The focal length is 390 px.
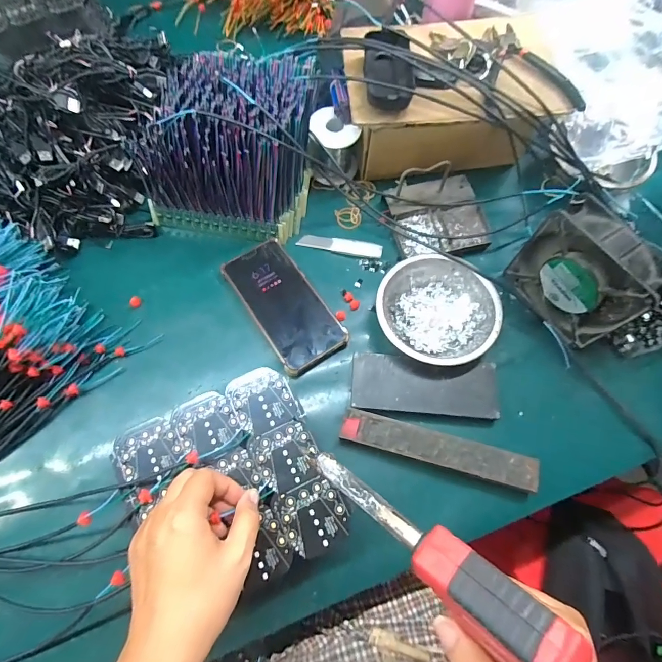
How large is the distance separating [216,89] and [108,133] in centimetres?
14.7

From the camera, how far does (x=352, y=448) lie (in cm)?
39.3

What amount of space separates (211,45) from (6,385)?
580 millimetres

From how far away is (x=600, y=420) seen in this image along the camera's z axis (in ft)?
1.35

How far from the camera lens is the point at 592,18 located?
507mm

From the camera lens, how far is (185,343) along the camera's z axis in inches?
16.94

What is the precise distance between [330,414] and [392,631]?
0.758 feet

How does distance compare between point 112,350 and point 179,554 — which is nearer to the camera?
point 179,554

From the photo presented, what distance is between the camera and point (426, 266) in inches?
17.72

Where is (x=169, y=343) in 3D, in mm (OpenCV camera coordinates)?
(-184, 14, 432)

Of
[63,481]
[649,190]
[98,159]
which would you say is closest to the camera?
[63,481]

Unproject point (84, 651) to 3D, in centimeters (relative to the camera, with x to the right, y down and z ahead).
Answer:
(-21.4, 27.8, 32.3)

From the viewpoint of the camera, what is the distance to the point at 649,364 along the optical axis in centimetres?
43.7

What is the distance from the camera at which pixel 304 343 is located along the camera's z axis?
42.2 cm

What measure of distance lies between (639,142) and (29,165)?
29.17 inches

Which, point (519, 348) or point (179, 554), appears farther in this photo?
point (519, 348)

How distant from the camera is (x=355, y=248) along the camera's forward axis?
1.595 ft

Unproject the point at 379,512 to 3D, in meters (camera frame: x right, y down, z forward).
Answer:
(0.029, 0.113, 0.241)

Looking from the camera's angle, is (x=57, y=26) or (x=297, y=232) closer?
(x=297, y=232)

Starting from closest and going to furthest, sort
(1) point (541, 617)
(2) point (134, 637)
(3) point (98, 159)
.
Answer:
(1) point (541, 617), (2) point (134, 637), (3) point (98, 159)

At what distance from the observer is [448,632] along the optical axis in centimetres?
22.8

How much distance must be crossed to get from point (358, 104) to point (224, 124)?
155 mm

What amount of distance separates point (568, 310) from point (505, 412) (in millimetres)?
125
